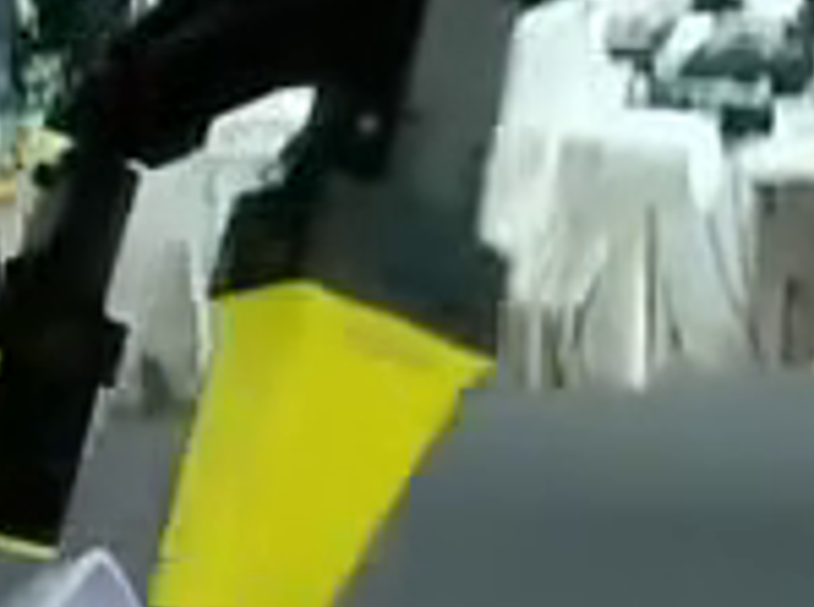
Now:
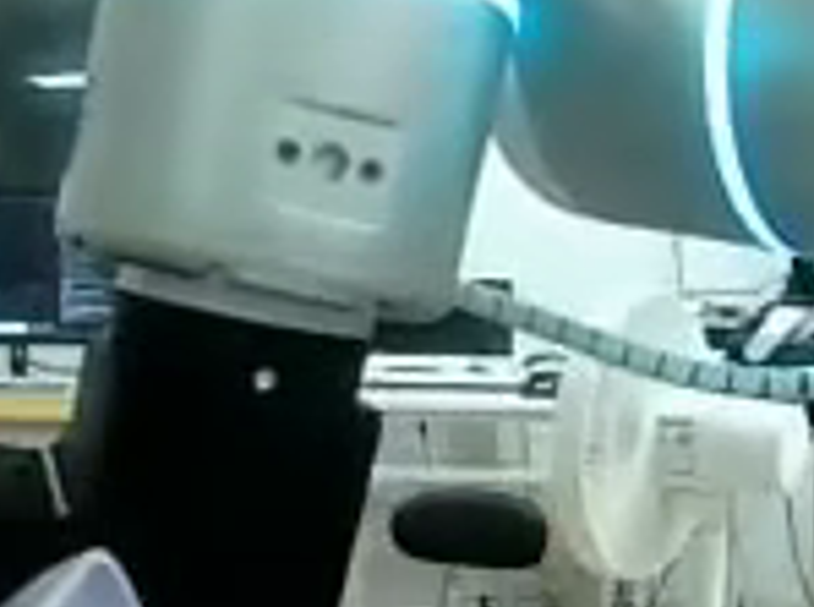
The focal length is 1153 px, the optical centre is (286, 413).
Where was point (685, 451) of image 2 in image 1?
[595, 174]
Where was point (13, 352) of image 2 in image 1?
out of view
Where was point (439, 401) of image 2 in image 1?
hidden
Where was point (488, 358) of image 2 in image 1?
hidden
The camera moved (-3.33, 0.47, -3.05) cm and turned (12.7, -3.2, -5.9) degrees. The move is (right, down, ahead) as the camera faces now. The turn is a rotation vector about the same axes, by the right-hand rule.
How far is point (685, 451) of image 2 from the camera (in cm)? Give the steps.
In image 1: (595, 174)
Lens distortion: too large to triangulate
Depth by eye ≈ 116.7 cm
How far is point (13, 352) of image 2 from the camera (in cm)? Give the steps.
In image 1: out of view, so can't triangulate
Depth by eye ≈ 243.7 cm
